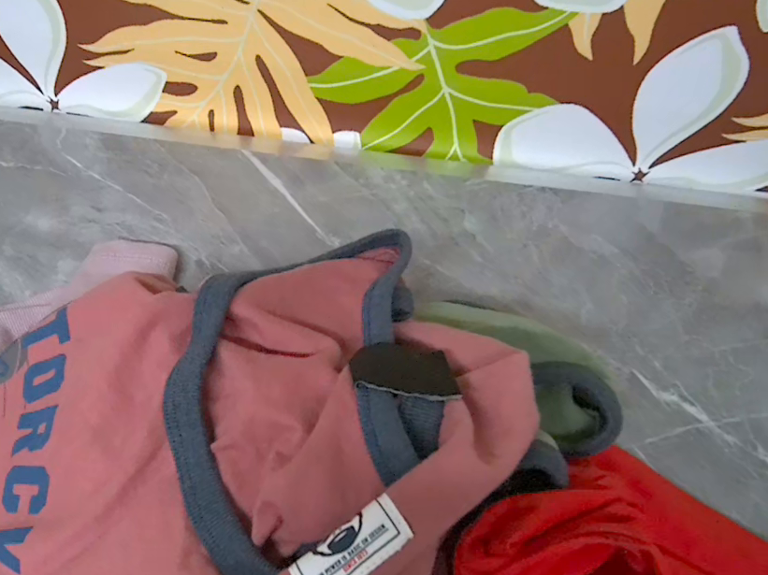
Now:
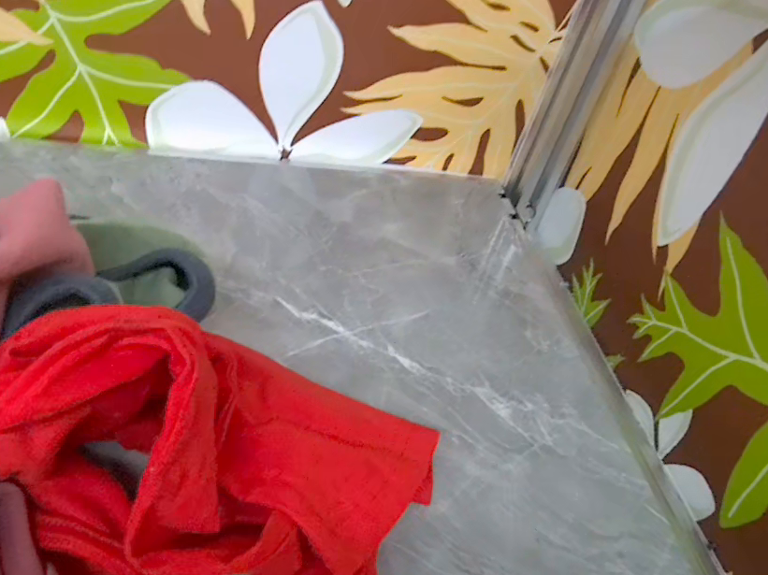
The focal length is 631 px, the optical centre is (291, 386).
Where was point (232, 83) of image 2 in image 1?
[600, 107]
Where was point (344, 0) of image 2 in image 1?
[767, 25]
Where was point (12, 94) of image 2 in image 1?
[373, 113]
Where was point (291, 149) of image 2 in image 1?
[648, 171]
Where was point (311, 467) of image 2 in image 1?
out of view
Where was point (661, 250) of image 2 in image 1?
out of view
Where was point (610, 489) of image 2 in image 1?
out of view
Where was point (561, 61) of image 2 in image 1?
out of view
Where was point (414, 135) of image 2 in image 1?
out of view
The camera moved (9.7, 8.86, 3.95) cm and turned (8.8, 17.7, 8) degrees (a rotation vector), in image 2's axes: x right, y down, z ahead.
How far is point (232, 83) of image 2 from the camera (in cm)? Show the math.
In image 1: (600, 107)
Lens distortion: small, but non-square pixels can throw off triangulation
Estimated depth ≈ 49.9 cm
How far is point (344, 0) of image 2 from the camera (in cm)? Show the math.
In image 1: (767, 25)
Lens distortion: small, but non-square pixels can throw off triangulation
Estimated depth ≈ 46.4 cm
